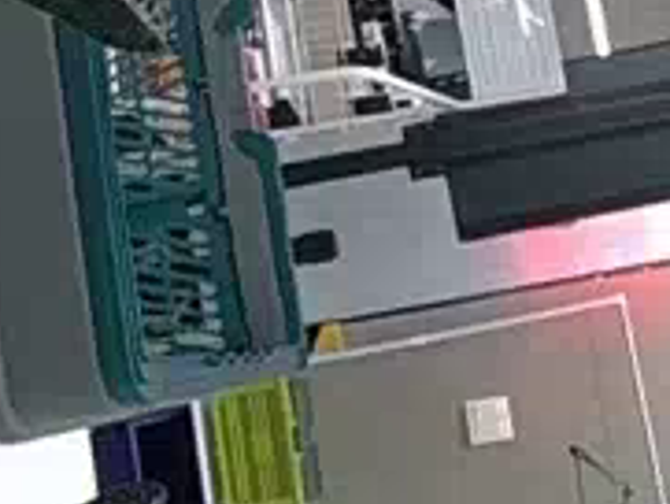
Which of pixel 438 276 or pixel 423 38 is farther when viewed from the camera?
pixel 423 38

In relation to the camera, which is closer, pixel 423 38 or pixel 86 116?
pixel 86 116

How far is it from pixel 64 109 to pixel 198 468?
1.942 m

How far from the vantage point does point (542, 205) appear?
1655 mm

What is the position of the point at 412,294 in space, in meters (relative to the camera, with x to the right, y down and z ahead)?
(0.237, 0.127, 2.391)

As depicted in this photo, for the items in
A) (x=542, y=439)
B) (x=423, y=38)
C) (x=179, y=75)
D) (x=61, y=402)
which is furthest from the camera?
(x=423, y=38)

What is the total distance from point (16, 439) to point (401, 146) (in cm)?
134.0

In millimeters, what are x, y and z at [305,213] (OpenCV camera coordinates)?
(-76, -116, 2481)

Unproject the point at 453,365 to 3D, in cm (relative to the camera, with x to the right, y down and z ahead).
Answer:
(34.8, 32.9, 231.6)

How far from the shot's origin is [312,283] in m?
2.456

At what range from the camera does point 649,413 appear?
6.881 ft

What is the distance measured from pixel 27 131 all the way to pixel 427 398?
2079 millimetres

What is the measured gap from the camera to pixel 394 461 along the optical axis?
2.315m

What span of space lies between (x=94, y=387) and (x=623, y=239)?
2.188 m

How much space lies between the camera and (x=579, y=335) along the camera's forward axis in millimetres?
2248

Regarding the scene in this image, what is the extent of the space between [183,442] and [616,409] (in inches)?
46.60

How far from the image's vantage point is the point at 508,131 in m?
1.574

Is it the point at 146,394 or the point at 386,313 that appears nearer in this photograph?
the point at 146,394

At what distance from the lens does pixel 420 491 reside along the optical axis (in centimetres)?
228.9

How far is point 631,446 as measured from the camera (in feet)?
7.157

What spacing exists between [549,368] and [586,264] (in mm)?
328

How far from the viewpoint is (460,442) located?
2.282 meters

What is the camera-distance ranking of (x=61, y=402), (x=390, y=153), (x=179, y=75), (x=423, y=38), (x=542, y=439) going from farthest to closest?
(x=423, y=38) > (x=542, y=439) > (x=390, y=153) > (x=179, y=75) > (x=61, y=402)
